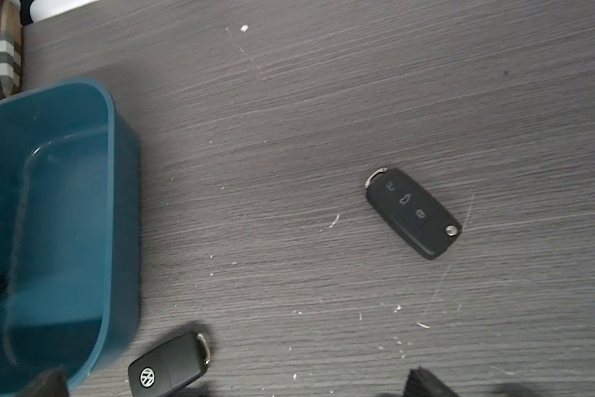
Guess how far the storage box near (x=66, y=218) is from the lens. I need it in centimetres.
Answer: Roughly 35.7 centimetres from the viewpoint.
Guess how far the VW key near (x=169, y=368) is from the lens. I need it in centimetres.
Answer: Roughly 27.1 centimetres from the viewpoint.
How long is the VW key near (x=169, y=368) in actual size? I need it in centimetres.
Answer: It comes to about 6.9 centimetres.
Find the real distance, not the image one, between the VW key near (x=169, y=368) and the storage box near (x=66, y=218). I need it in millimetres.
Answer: Close to 183 millimetres.
